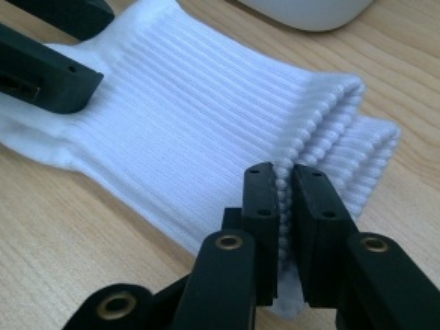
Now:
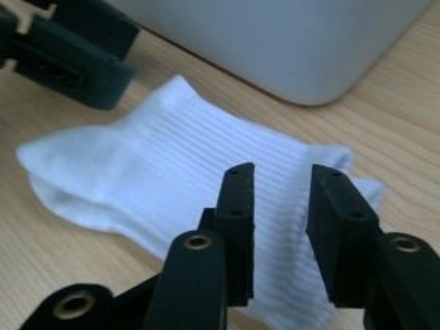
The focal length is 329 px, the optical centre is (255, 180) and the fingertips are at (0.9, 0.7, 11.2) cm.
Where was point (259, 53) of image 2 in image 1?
out of view
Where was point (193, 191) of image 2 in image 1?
[168, 127]
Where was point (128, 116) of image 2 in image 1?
[98, 35]
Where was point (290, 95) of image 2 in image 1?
[289, 20]
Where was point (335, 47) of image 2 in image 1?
out of view
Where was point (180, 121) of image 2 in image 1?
[157, 41]
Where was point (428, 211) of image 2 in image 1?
out of view
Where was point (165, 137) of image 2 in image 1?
[138, 61]
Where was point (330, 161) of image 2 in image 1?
[335, 95]
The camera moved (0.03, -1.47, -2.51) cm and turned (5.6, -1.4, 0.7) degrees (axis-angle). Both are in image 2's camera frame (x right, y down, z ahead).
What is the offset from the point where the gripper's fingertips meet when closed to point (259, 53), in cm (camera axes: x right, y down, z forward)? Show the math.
Match in image 1: out of view, so can't triangulate
Depth ≈ 18.3 cm
Right of the camera = (x - centre x) * depth / focal length = (259 - 255) * 18.3 / 329 = 0.2 cm
Down from the camera = (y - centre y) * depth / focal length = (53 - 180) * 18.3 / 329 = -7.1 cm
Offset = (right, down, depth) - fingertips = (0.2, -7.1, 18.3) - (0.9, 0.7, 11.2) = (-0.7, -7.8, 7.1) cm
Between the fingers? no
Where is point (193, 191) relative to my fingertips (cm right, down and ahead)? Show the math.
Match in image 1: (168, 127)
Lens distortion: small
With the camera's turn undone = (168, 127) rotated by (-5.6, 1.4, -0.7) degrees = (177, 161)
Shift in y = 161 - 191 = -30 px
Pixels from centre = 161 - 180 = -19 px
Depth = (focal length * move down - pixels from centre * move ahead) / shift = (329 * (-1.47) - (-19) * (-2.51)) / (-30) = (-483.63 - 47.69) / (-30) = -531.32 / (-30) = 17.7 cm
Right of the camera = (x - centre x) * depth / focal length = (193 - 255) * 17.7 / 329 = -3.3 cm
Down from the camera = (y - centre y) * depth / focal length = (191 - 180) * 17.7 / 329 = 0.6 cm
Offset = (right, down, depth) - fingertips = (-3.3, 0.6, 17.7) - (0.9, 0.7, 11.2) = (-4.2, -0.1, 6.5) cm
Between the fingers? no
